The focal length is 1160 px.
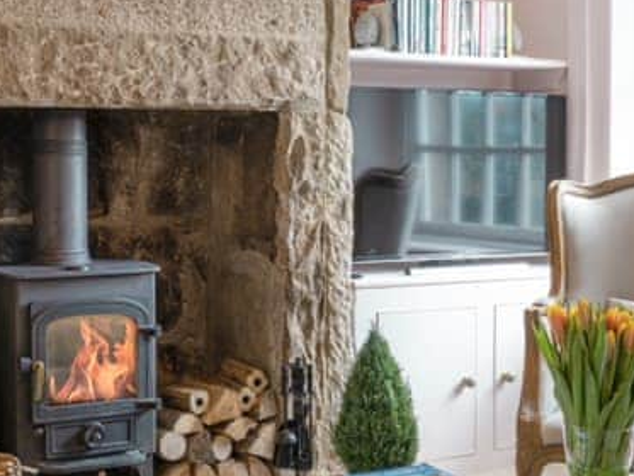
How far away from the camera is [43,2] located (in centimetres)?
322

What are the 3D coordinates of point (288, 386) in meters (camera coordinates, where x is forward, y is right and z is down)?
(3.74, -0.10, 0.48)

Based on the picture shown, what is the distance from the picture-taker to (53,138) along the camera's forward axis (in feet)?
11.3

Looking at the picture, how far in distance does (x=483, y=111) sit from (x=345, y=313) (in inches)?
36.4

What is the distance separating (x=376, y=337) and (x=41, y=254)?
3.40 feet

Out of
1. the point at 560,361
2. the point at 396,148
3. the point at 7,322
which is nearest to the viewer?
the point at 560,361

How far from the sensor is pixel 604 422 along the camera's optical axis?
189 centimetres

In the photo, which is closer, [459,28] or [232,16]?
[232,16]

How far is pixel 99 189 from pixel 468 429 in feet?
5.07

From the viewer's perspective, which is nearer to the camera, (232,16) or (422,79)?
(232,16)

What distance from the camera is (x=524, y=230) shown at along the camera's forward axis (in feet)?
14.1

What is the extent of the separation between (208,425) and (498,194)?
137 centimetres

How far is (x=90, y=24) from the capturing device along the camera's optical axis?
10.8 ft

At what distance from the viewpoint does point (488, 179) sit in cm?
422

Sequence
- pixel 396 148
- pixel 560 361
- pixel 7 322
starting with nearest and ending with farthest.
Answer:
pixel 560 361
pixel 7 322
pixel 396 148

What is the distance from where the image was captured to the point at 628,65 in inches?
177

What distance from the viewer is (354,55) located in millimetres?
3951

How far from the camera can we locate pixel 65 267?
3436 millimetres

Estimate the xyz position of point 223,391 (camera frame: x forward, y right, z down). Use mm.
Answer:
(3714, -302, 494)

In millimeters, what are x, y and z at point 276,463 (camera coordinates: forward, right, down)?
(3780, -135, 733)

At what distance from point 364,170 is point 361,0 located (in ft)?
2.04

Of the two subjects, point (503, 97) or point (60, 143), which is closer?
point (60, 143)

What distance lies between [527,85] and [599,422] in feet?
9.77
